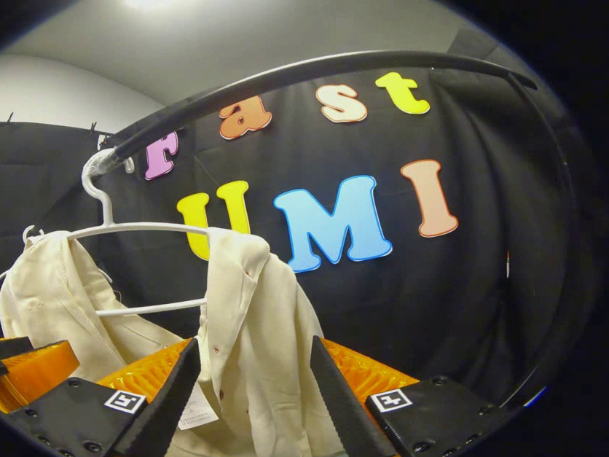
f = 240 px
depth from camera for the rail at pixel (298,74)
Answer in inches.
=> Roughly 4.2in.
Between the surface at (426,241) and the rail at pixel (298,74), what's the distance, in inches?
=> Roughly 30.4in.
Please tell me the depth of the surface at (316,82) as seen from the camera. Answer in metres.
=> Roughly 0.797m.
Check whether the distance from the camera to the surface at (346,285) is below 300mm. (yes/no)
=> No.
